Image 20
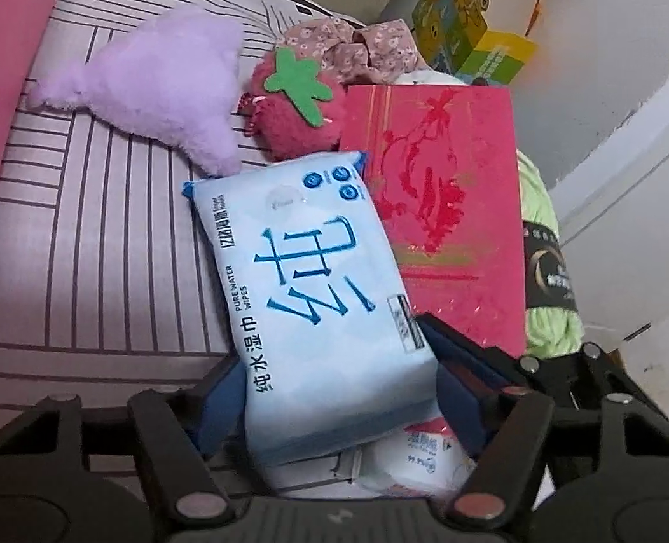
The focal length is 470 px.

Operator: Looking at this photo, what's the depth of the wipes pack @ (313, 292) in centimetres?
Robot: Approx. 16.1 centimetres.
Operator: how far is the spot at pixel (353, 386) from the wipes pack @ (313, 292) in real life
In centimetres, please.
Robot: Approx. 3.5 centimetres.
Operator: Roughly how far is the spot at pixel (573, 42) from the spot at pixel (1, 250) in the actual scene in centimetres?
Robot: Approx. 76.6 centimetres.
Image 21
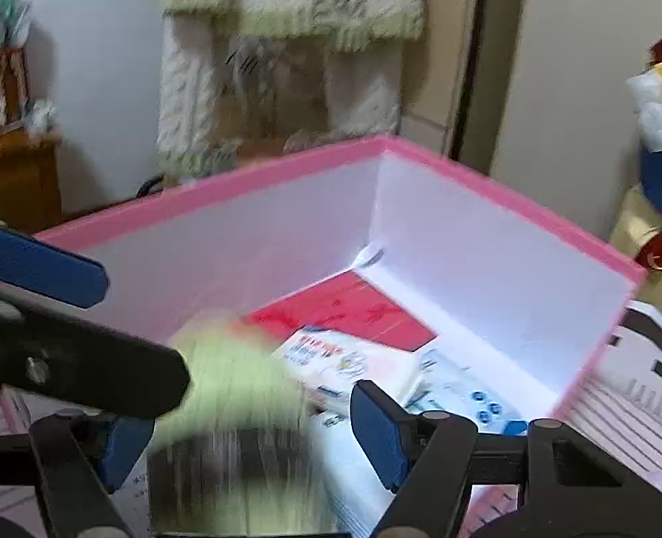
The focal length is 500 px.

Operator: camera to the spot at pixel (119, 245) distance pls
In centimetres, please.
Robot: Approx. 24.4 centimetres.
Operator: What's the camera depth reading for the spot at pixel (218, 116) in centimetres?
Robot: Approx. 102.6 centimetres.
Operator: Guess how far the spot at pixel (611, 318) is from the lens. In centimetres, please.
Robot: Approx. 26.8 centimetres.
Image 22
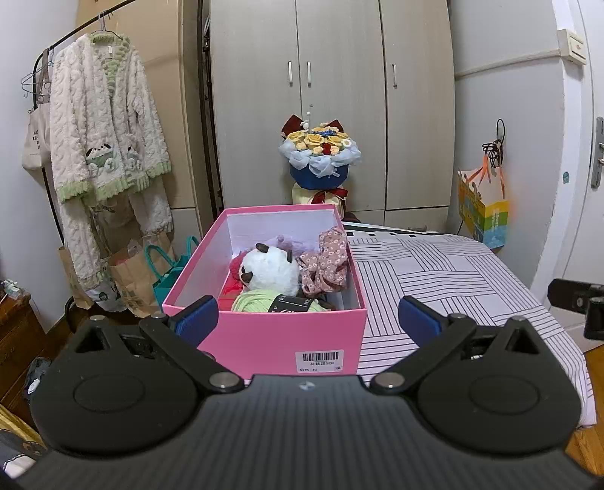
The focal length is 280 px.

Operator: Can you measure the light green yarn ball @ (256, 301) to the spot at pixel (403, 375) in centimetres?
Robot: Approx. 27.6 centimetres.
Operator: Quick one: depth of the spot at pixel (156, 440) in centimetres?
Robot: Approx. 3.7 centimetres.
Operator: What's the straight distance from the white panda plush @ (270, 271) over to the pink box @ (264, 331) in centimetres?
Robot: Approx. 10.8 centimetres.
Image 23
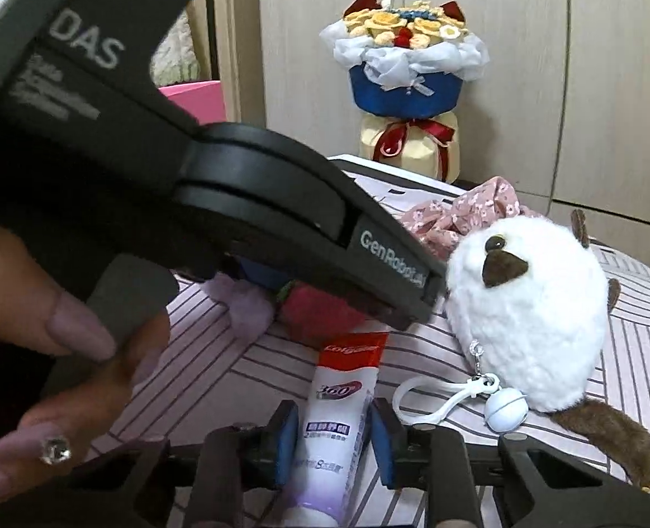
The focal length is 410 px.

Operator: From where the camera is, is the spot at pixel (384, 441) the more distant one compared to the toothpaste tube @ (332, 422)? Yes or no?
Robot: No.
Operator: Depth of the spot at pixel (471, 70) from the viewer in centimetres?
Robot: Approx. 61.0 centimetres.
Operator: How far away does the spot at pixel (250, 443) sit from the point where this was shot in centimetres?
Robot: Approx. 9.7 centimetres.
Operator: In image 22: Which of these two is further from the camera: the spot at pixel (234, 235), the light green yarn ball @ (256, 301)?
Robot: The spot at pixel (234, 235).
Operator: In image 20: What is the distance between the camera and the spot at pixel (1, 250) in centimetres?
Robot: Approx. 14.4 centimetres.
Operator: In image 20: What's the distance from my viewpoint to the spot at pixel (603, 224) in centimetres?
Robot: Approx. 75.0 centimetres.
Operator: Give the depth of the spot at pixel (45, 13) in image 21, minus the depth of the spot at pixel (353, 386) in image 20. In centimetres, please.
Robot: 96.1 centimetres.
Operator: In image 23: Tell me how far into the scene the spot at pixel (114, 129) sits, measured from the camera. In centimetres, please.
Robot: Approx. 6.7 centimetres.
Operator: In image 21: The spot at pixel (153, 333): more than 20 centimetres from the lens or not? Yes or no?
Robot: Yes.
